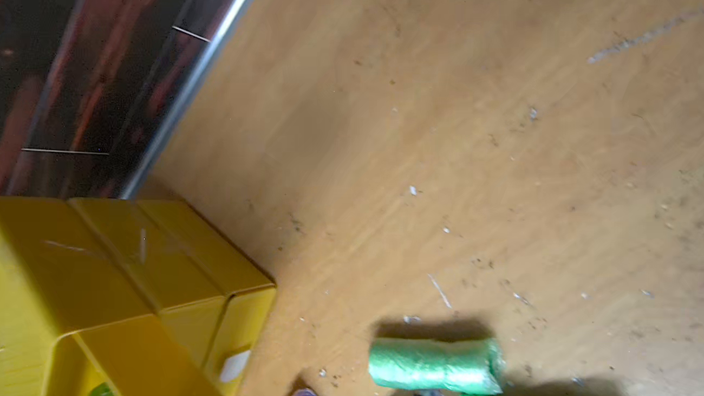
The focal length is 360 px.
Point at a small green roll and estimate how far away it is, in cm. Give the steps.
Pixel: (463, 367)
Endpoints: (369, 365), (503, 366)
Size in the image = sqrt((503 - 369)^2 + (366 - 365)^2) = 134 px
Actual size ≈ 10.9 cm
Depth = focal length * actual size / size in the image = 360 * 10.9 / 134 = 29.3 cm
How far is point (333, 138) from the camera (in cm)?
38.5
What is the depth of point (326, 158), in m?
0.390
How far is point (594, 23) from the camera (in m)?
0.260
